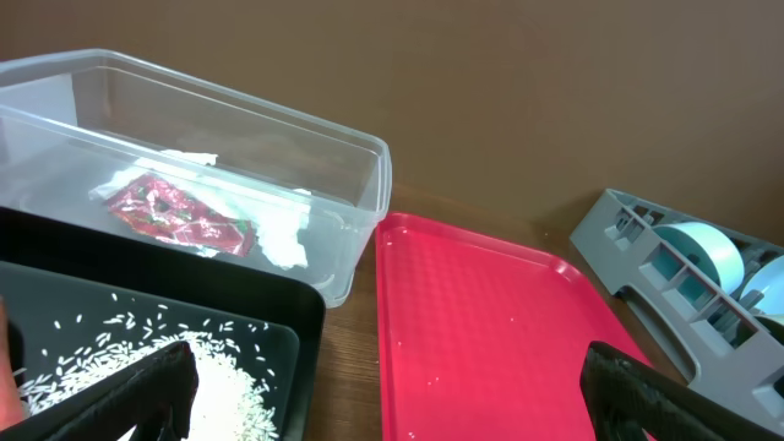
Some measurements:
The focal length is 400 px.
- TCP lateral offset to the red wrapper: left 0.186 m
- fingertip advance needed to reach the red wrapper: 0.219 m
